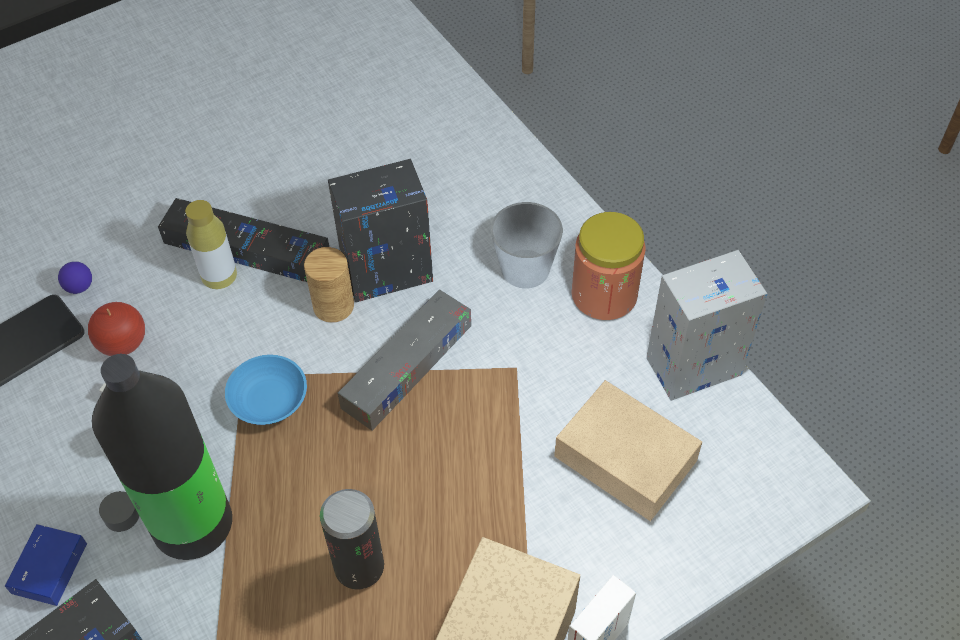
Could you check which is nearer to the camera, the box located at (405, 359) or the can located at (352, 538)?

can

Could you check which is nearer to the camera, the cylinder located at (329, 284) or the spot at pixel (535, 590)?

spot at pixel (535, 590)

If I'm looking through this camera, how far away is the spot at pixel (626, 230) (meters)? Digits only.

1.39

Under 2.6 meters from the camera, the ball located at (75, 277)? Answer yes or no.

Yes

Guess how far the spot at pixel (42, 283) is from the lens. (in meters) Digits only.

1.50

